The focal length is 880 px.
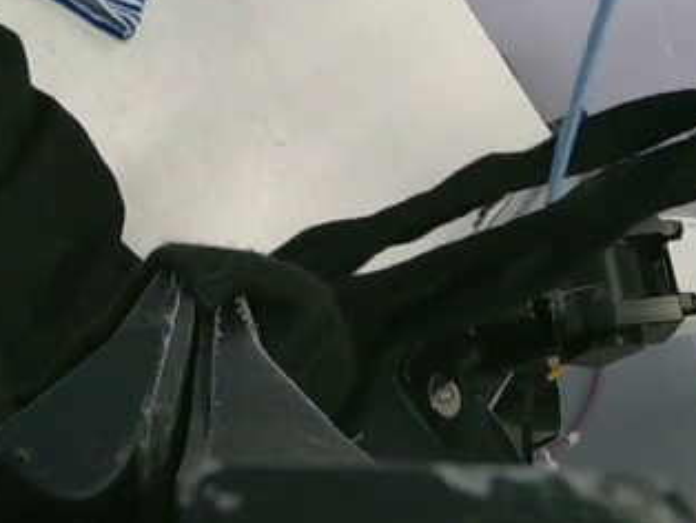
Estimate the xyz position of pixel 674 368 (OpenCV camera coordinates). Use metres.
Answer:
(0.292, 0.095, 0.843)

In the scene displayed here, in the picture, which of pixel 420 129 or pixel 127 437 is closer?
pixel 127 437

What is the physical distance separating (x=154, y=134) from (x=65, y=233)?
139 millimetres

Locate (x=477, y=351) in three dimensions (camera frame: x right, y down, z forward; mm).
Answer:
(87, 61, 625)

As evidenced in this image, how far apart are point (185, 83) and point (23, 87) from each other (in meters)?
0.151

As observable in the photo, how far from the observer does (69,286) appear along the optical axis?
37.8 cm

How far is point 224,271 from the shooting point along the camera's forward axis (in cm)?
13.7

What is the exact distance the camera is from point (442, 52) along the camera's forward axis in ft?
2.438

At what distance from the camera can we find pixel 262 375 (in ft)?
0.319

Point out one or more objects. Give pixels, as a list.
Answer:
- strap (601,138)

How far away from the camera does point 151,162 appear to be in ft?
1.619

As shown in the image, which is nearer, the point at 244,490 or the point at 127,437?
the point at 244,490

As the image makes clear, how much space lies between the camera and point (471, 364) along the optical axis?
0.619m

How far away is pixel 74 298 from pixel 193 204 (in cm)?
13.7

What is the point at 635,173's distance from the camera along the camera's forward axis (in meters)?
0.275

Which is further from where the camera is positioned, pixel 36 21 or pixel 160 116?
pixel 160 116

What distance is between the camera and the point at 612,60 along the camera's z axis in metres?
0.822

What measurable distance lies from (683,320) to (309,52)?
29.9 cm
